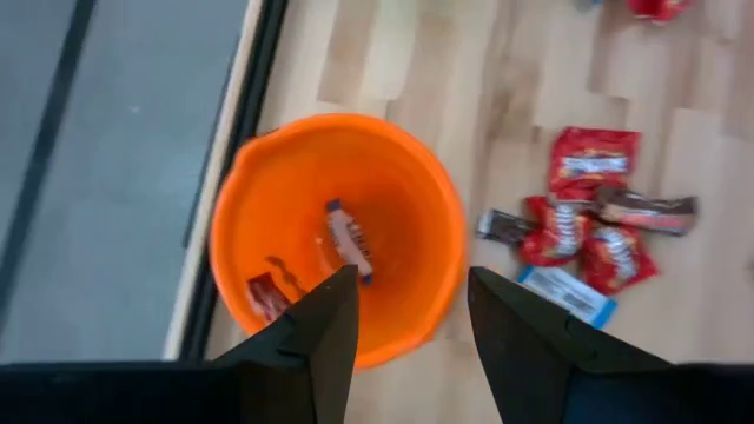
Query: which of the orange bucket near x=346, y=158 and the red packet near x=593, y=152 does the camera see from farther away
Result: red packet
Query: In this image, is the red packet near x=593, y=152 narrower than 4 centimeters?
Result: no
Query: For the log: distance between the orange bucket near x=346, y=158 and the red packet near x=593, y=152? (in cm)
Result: 23.9
